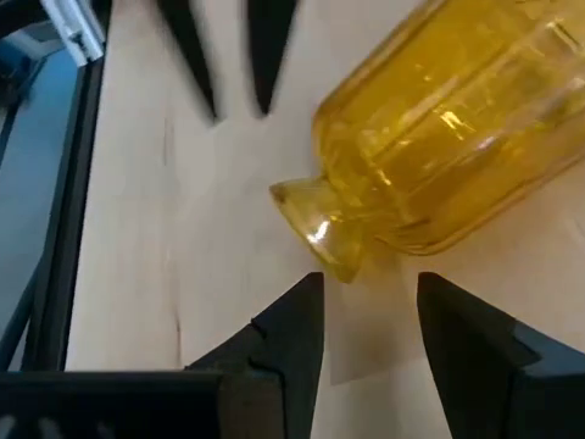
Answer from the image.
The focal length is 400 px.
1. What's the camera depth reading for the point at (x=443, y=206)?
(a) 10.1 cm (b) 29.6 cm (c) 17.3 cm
(a)
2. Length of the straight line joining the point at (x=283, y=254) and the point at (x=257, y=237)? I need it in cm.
1.4 cm
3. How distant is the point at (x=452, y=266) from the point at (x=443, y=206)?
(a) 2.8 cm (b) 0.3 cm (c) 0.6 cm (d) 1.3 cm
(a)
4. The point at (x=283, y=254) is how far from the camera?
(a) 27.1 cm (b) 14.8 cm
(b)
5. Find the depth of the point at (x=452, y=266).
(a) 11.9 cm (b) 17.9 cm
(a)
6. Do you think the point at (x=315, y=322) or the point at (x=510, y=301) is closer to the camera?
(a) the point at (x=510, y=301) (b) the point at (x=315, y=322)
(b)
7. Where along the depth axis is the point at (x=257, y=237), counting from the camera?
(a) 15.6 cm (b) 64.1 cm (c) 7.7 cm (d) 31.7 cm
(a)
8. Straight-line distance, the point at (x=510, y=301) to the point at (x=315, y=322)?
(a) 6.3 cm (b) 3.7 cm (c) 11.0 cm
(a)
